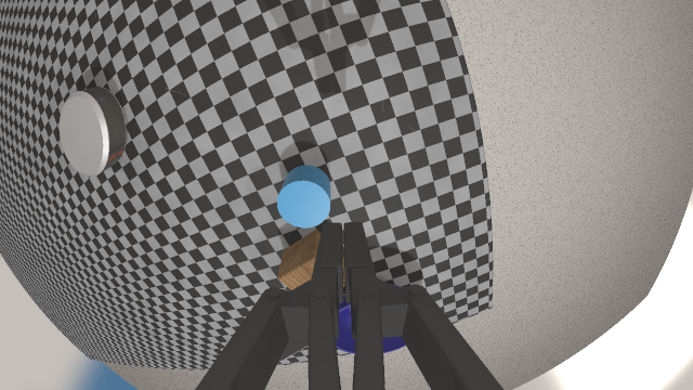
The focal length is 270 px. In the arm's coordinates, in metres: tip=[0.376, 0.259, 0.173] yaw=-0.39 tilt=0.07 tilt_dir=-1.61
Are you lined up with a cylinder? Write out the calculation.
Cylinder: pixel (304, 197)
Spot straight below the gripper: (338, 165)
Gap right in the image ≈ -0.026 m
Gap up in the image ≈ -0.013 m
Image right, in the arm's axes = (cos(yaw), sin(yaw)) = (cos(-0.39), sin(-0.39)) = (0.925, -0.380)
Image up, in the arm's axes = (-sin(yaw), cos(yaw)) = (0.380, 0.925)
Move = gap right * image right + gap up * image up = -0.026 * (0.925, -0.380) + (-0.013) * (0.380, 0.925) = (-0.029, -0.002) m
Goal = tip + move = (0.376, 0.259) + (-0.029, -0.002) = (0.347, 0.257) m
Distance to move = sqrt((-0.029)^2 + (-0.002)^2) = 0.029 m
Lined up (within 0.02 m)? 0.029 >= 0.02, so no
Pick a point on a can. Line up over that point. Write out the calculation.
Can: pixel (92, 130)
Spot straight below the gripper: (338, 165)
Gap right in the image ≈ -0.219 m
Gap up in the image ≈ 0.061 m
Image right, in the arm's axes = (cos(yaw), sin(yaw)) = (cos(-0.39), sin(-0.39)) = (0.925, -0.380)
Image up, in the arm's axes = (-sin(yaw), cos(yaw)) = (0.380, 0.925)
Move = gap right * image right + gap up * image up = -0.219 * (0.925, -0.380) + 0.061 * (0.380, 0.925) = (-0.179, 0.140) m
Goal = tip + move = (0.376, 0.259) + (-0.179, 0.140) = (0.197, 0.399) m
Distance to move = sqrt((-0.179)^2 + 0.140^2) = 0.227 m
Lined up before moving (within 0.02 m)? 0.227 >= 0.02, so no
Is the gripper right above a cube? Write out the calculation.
Cube: pixel (300, 261)
Spot straight below the gripper: (338, 165)
Gap right in the image ≈ -0.035 m
Gap up in the image ≈ -0.071 m
Image right, in the arm's axes = (cos(yaw), sin(yaw)) = (cos(-0.39), sin(-0.39)) = (0.925, -0.380)
Image up, in the arm's axes = (-sin(yaw), cos(yaw)) = (0.380, 0.925)
Move = gap right * image right + gap up * image up = -0.035 * (0.925, -0.380) + (-0.071) * (0.380, 0.925) = (-0.059, -0.052) m
Goal = tip + move = (0.376, 0.259) + (-0.059, -0.052) = (0.317, 0.207) m
Distance to move = sqrt((-0.059)^2 + (-0.052)^2) = 0.079 m
Lined up (within 0.02 m)? 0.079 >= 0.02, so no
